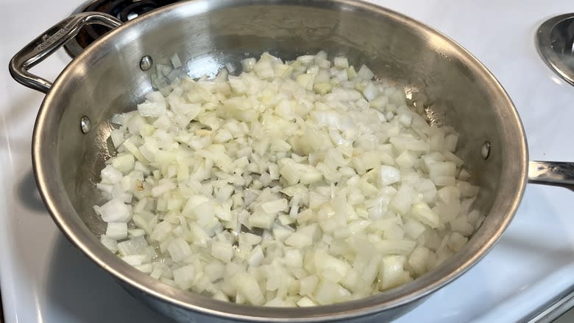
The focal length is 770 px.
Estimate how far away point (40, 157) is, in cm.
51.8
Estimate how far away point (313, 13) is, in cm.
68.2
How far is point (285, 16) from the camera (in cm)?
68.8
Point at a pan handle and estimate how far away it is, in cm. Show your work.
Position in the image: (51, 46)
Endpoints: (12, 76), (99, 12)
Apparent size = sqrt((99 - 12)^2 + (76 - 12)^2) = 108 px
Actual size ≈ 8.3 cm
Depth = focal length * actual size / apparent size = 770 * 8.3 / 108 = 59.2 cm
